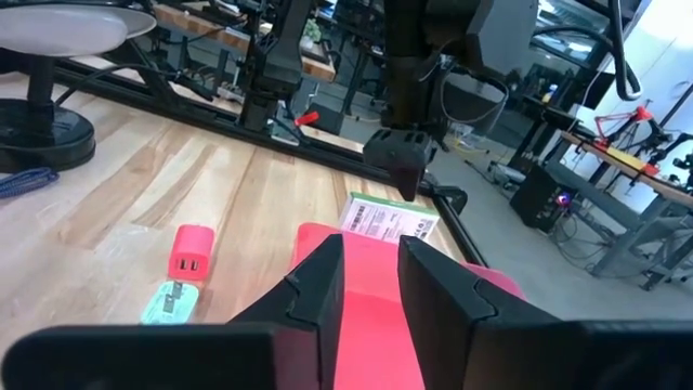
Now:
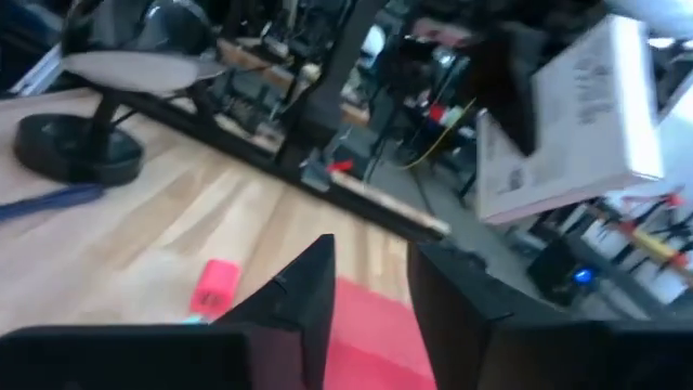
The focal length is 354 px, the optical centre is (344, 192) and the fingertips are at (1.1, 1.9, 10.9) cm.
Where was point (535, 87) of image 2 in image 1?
out of view
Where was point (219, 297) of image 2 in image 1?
[196, 262]
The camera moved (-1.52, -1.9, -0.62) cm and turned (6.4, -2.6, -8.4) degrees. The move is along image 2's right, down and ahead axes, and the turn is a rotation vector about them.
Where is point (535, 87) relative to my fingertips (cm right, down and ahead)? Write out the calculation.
In image 1: out of view, so can't triangulate
Estimated depth ≈ 21.6 cm
Right of the camera ≈ 11.8 cm
Down from the camera ≈ -6.5 cm
Offset = (right, down, depth) - fingertips = (11.8, -6.5, 21.6) - (1.1, 1.9, 10.9) = (10.7, -8.4, 10.7) cm
If I closed now, would that point be between the fingertips? no
